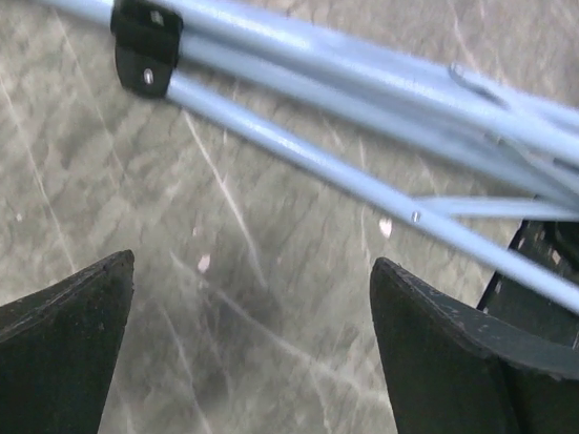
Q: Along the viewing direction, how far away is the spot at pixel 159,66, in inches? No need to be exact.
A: about 8 in
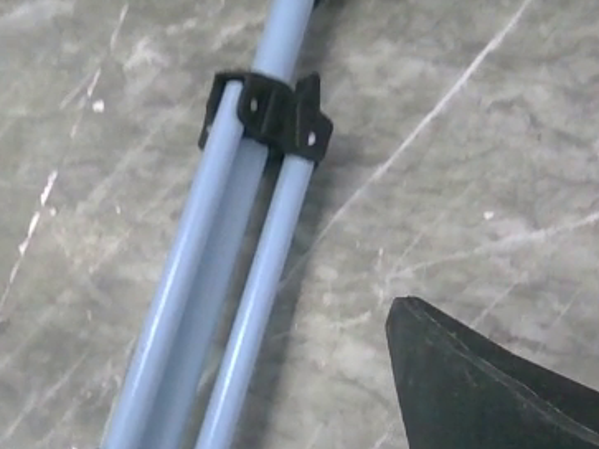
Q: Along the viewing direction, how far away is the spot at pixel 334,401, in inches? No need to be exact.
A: about 12 in
